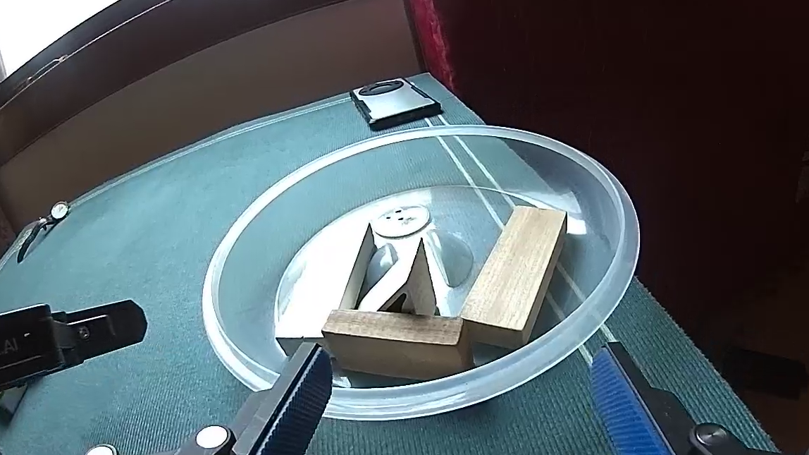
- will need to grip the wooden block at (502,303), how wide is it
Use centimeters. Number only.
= 3.2
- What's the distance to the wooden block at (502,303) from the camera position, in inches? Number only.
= 7.4
